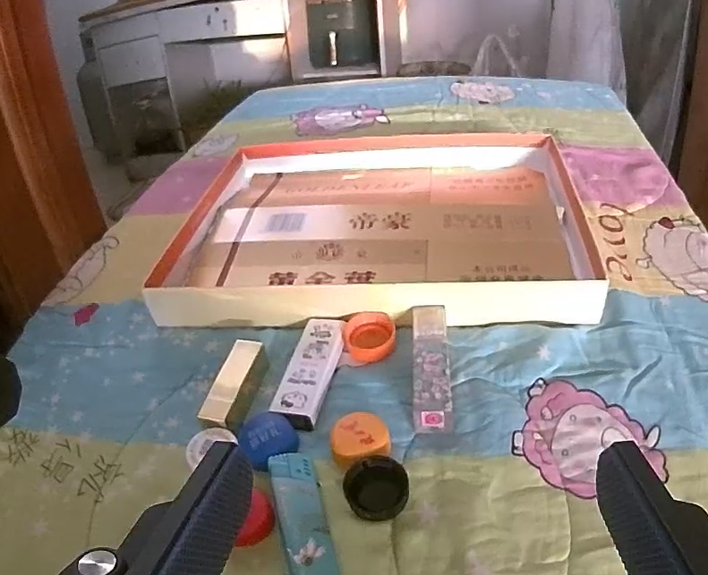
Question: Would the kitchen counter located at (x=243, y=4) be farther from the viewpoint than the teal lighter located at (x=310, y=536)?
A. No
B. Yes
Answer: B

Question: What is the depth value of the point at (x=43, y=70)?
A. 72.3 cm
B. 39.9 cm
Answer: B

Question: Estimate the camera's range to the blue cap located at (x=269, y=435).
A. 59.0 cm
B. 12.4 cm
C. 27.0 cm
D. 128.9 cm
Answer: C

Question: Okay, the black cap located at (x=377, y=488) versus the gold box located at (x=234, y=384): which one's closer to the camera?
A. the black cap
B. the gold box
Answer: A

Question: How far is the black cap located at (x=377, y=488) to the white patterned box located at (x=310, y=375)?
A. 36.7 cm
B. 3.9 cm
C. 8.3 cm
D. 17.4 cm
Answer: C

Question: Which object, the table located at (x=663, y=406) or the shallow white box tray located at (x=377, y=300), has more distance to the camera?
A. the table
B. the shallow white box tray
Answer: B

